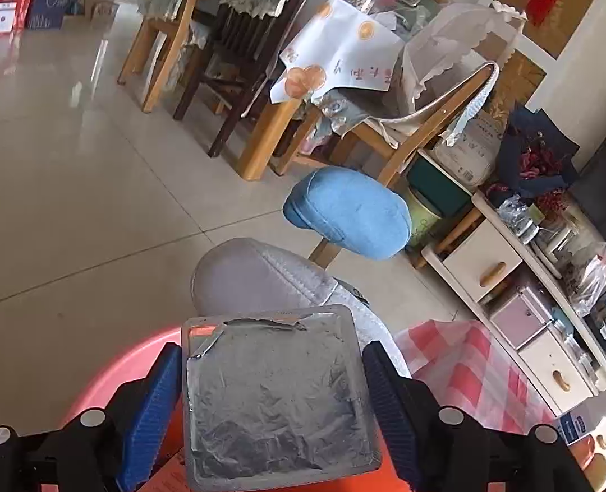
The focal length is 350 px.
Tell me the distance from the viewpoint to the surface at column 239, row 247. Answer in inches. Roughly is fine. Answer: 13
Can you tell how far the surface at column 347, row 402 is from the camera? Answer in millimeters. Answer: 102
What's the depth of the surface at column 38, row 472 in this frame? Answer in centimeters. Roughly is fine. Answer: 5
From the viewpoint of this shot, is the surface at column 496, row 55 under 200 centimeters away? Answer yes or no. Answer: Yes.
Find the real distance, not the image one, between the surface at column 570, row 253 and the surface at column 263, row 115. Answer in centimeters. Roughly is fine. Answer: 141
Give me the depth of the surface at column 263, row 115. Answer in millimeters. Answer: 1196
